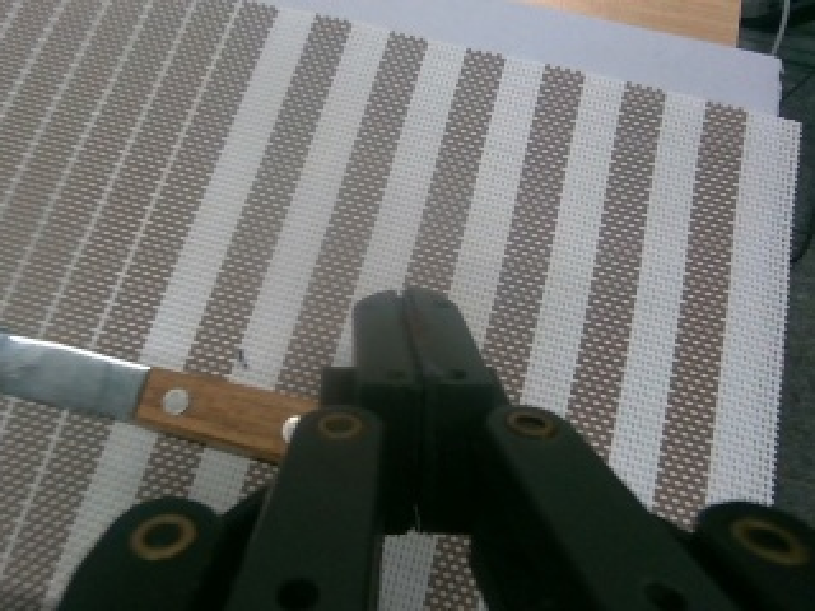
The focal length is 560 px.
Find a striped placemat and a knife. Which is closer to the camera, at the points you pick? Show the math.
Striped placemat: pixel (131, 179), depth ≈ 14.7 cm
Knife: pixel (215, 413), depth ≈ 11.9 cm
Compare the depths: 11.9 < 14.7
Closer: knife
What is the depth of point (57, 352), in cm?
13.4
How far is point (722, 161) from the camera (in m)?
0.150
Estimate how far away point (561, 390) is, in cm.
13.2
